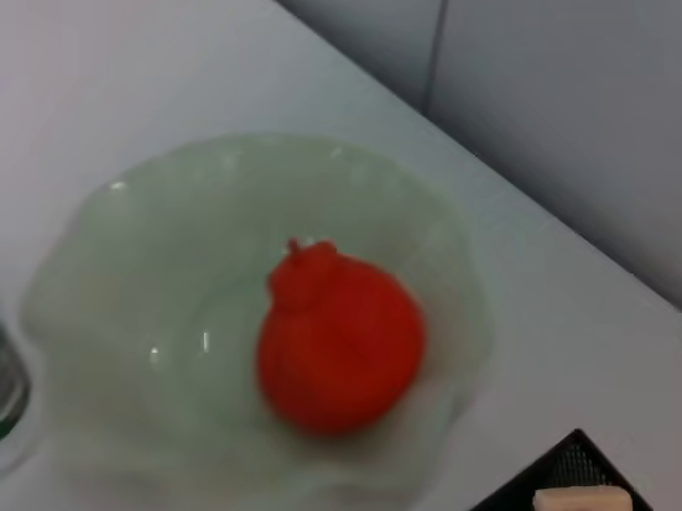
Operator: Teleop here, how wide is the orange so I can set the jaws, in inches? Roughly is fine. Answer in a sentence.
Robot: My estimate is 3 inches.
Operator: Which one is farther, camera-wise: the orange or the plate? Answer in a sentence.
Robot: The plate is farther.
